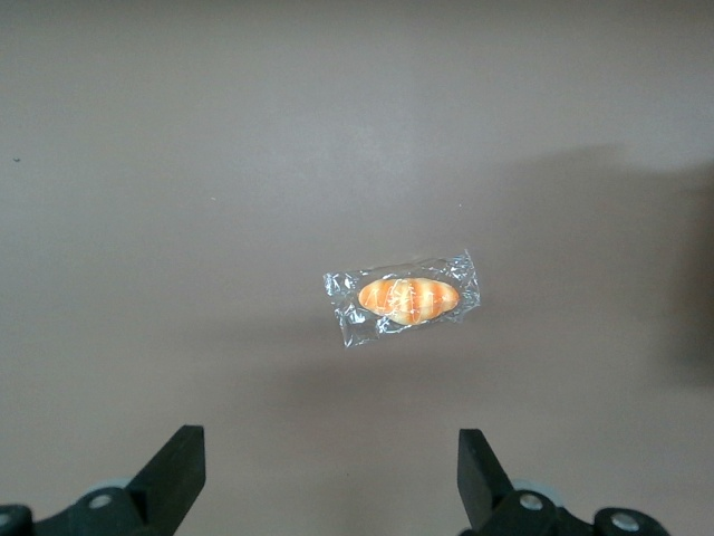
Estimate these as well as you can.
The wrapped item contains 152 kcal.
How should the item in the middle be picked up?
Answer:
Grip it gently around its middle so that it isn't crushed.
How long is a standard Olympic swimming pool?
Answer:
50 metres
How much distance separates the camera from the wrapped roll at [407, 297]?
Answer:
approx. 55.8 centimetres
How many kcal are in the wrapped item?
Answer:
The wrapped item contains 152 kcal.
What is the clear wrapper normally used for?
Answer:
It is used to keep food clean and fresh.
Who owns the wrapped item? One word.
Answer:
Unknown
